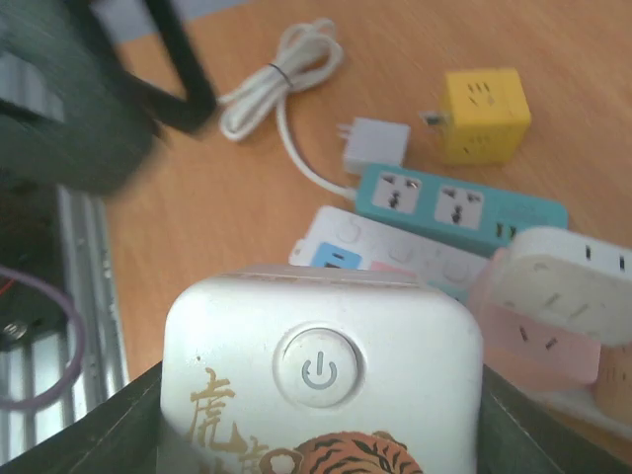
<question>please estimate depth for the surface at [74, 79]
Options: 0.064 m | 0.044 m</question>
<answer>0.064 m</answer>
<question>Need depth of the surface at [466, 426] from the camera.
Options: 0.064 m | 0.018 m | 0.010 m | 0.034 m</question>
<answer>0.064 m</answer>
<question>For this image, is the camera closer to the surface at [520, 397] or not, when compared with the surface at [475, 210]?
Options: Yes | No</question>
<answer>Yes</answer>
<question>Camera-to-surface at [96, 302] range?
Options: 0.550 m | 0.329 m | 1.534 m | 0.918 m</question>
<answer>0.329 m</answer>
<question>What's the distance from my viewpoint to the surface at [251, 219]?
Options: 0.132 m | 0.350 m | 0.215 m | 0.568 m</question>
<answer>0.350 m</answer>
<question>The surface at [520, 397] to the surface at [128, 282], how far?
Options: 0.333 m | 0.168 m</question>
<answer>0.333 m</answer>
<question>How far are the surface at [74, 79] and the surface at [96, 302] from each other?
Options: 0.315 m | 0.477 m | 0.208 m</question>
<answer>0.315 m</answer>
